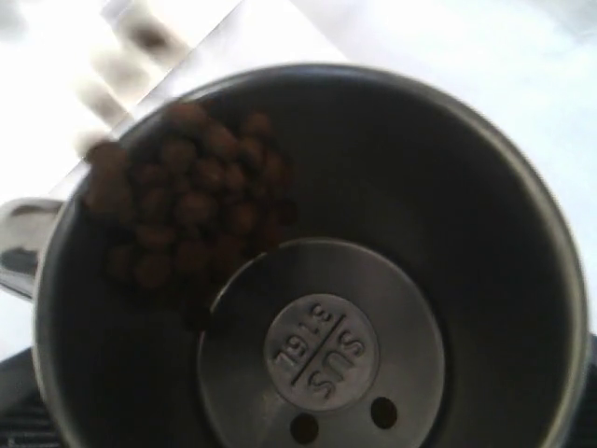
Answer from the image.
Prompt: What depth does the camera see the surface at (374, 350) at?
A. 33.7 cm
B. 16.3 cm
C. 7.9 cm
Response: C

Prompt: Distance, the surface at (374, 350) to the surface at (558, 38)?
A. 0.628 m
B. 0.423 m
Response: A

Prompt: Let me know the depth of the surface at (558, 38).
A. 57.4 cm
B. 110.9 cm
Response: A

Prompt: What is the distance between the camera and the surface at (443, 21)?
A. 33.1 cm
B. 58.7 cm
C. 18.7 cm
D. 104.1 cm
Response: B

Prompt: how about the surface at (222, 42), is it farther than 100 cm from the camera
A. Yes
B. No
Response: B

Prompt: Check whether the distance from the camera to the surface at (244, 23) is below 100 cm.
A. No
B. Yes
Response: B

